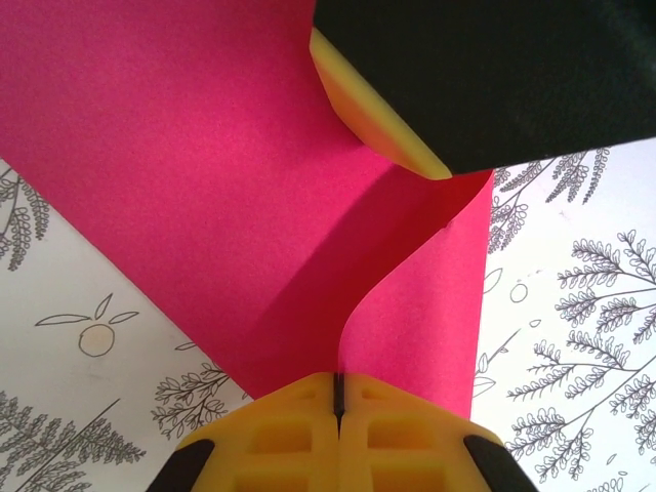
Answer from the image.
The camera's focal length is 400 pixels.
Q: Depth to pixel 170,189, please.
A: 97 millimeters.
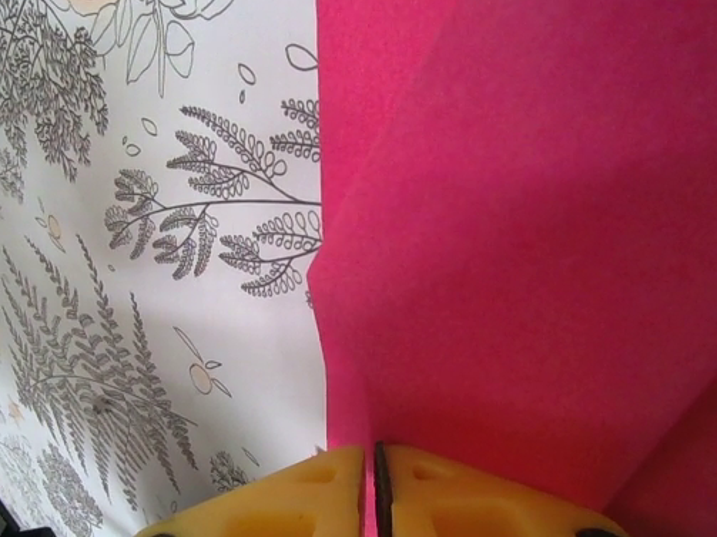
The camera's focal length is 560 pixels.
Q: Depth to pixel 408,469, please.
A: 79 millimeters.
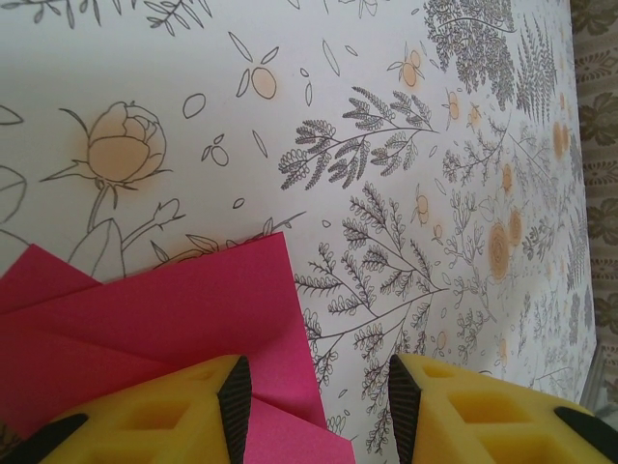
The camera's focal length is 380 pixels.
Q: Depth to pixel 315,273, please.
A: 125 millimeters.
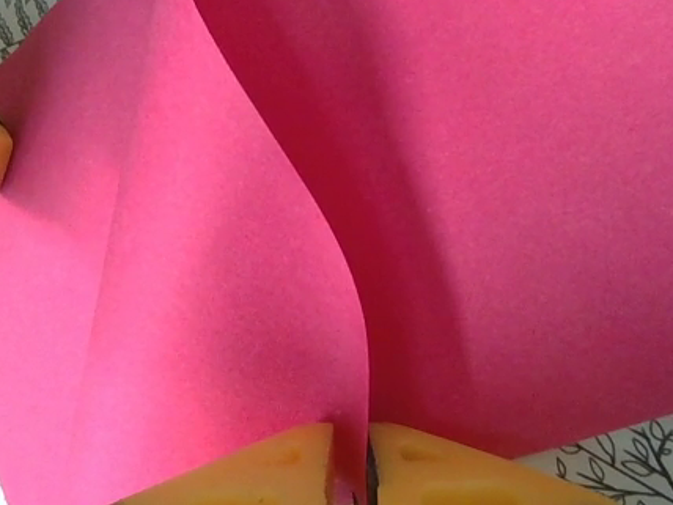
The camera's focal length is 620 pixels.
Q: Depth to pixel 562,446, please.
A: 84 millimeters.
